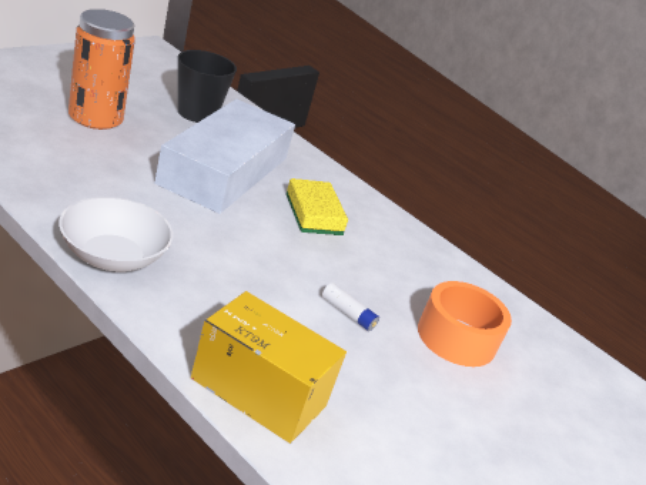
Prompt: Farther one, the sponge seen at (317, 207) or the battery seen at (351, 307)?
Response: sponge

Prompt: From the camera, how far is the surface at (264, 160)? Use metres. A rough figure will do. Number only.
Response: 1.14

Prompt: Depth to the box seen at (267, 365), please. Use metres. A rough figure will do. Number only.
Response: 0.74

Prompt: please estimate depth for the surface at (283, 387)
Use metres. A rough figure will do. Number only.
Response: 0.74

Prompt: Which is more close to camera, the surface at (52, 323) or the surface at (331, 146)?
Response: surface at (52, 323)

